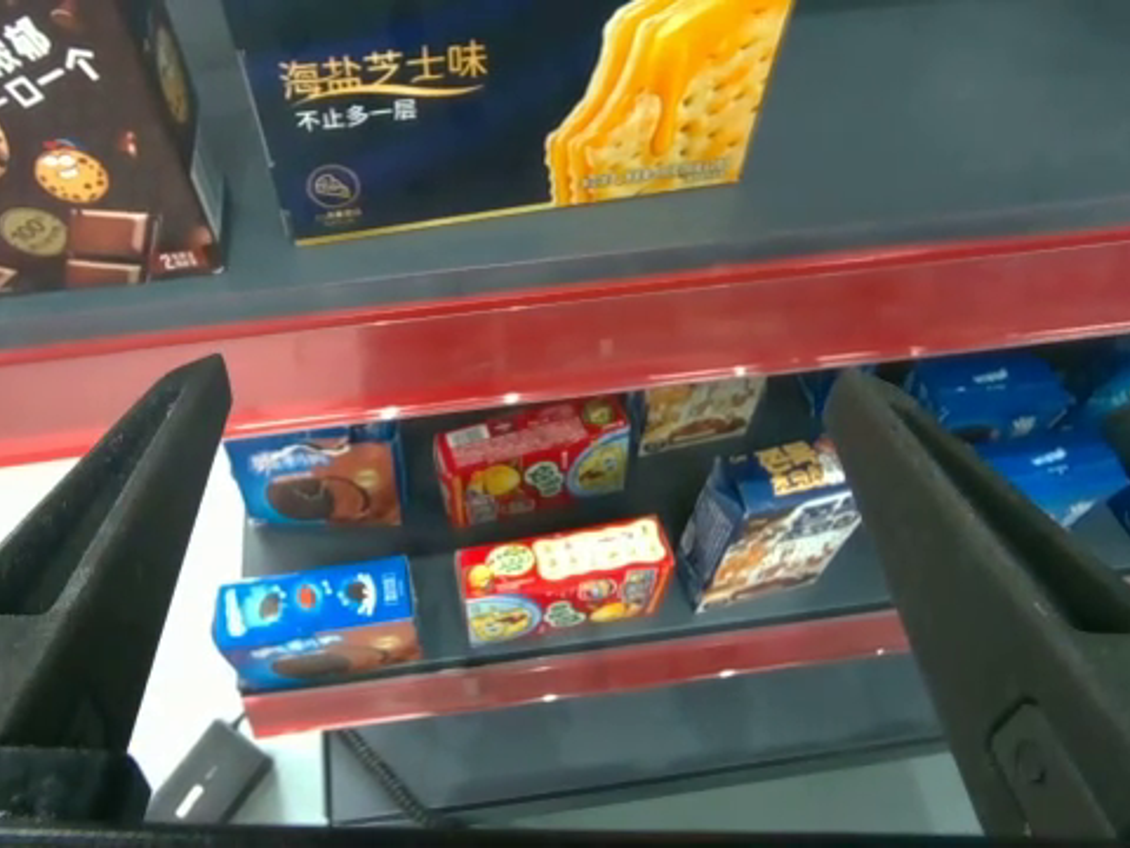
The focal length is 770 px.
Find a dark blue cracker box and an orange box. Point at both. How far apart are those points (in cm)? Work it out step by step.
Dark blue cracker box: at (316, 625), depth ≈ 48.7 cm
Orange box: at (547, 585), depth ≈ 50.4 cm
Difference in the image plane ≈ 15.0 cm
Depth difference = 50.4 - 48.7 = 1.7 cm
Total distance = sqrt(difference in the image plane^2 + depth difference^2) = sqrt(15.0^2 + 1.7^2) = 15.1 cm
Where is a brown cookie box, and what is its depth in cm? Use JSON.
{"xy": [3, 109], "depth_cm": 18.9}
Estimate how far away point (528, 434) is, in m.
0.560
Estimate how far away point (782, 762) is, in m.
0.885
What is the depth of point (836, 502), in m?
0.472
